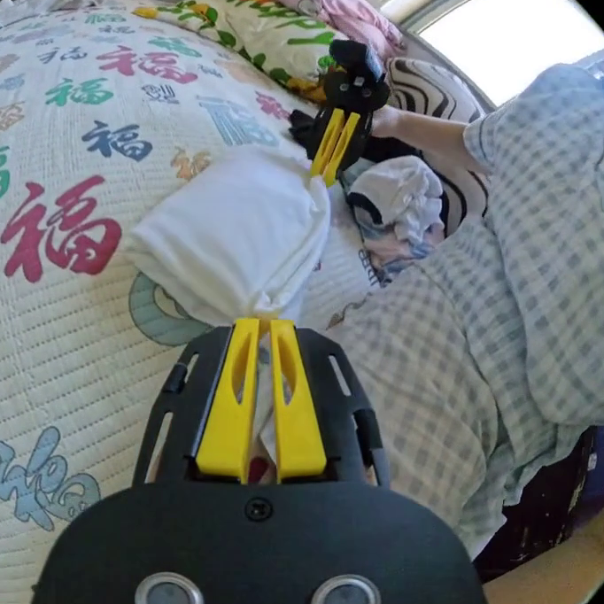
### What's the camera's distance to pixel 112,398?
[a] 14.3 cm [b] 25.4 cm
a

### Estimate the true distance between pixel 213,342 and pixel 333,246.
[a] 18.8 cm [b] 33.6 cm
b

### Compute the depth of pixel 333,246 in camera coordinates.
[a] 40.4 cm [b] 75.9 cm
a

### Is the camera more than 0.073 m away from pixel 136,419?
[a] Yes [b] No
a

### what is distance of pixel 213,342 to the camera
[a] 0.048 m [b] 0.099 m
b

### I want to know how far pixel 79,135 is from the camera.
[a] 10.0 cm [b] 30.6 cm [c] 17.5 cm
c

